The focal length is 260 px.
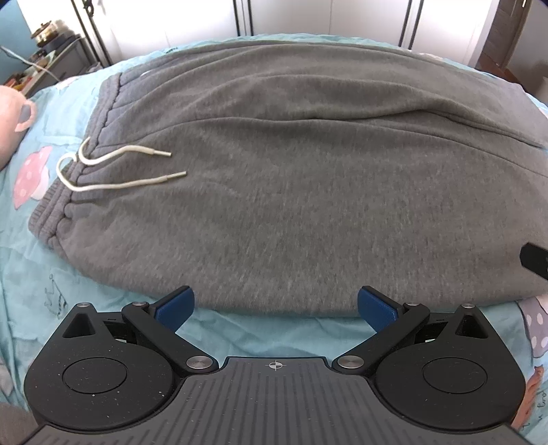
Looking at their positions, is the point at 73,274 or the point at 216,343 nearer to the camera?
the point at 216,343

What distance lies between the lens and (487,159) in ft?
0.779

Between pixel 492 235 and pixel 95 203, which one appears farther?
pixel 95 203

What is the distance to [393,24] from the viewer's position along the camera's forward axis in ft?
2.960

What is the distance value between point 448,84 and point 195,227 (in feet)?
1.411

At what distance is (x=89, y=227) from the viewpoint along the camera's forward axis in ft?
0.818

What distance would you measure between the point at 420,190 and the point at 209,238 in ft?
0.701

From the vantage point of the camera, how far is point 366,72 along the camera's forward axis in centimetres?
28.6

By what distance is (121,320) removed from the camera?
82 mm

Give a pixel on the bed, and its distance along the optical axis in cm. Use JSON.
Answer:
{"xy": [260, 329], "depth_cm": 20.6}

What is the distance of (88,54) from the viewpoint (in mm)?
880

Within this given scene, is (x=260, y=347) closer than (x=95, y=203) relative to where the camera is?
Yes

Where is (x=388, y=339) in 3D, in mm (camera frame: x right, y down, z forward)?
(36, 36, 71)

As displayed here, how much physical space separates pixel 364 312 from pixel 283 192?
0.147 meters

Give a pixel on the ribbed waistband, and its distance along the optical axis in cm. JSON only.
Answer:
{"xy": [55, 212], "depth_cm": 25.3}

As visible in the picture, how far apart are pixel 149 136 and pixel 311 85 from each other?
7.88 inches

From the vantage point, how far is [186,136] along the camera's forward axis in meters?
0.272

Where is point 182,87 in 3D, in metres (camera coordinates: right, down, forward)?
(-0.133, -0.198, 0.309)

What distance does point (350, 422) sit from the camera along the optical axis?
4.1 centimetres

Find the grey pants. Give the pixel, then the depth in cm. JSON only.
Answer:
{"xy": [291, 178], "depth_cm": 25.2}
